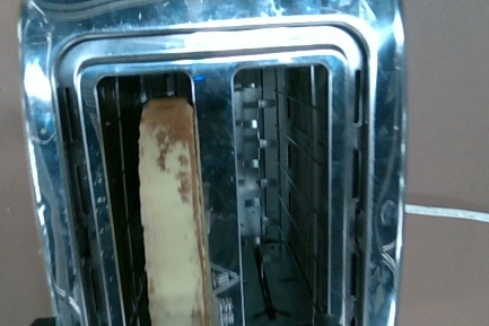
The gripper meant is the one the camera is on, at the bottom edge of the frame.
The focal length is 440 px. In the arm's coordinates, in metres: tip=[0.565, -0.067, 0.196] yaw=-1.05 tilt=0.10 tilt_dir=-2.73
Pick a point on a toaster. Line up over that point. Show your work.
Toaster: at (260, 16)
Spot straight below the gripper: (188, 314)
Gap right in the picture ≈ 0.028 m
Gap up in the picture ≈ 0.112 m
Picture right, in the arm's axes = (cos(yaw), sin(yaw)) = (cos(-1.05), sin(-1.05)) = (0.498, -0.867)
Picture up, in the arm's axes = (-sin(yaw), cos(yaw)) = (0.867, 0.498)
Move = gap right * picture right + gap up * picture up = 0.028 * (0.498, -0.867) + 0.112 * (0.867, 0.498) = (0.111, 0.032) m
Goal = tip + move = (0.565, -0.067) + (0.111, 0.032) = (0.676, -0.035) m
Length of the move = sqrt(0.111^2 + 0.032^2) = 0.116 m
Already lined up (within 0.02 m)? 0.116 >= 0.02, so no
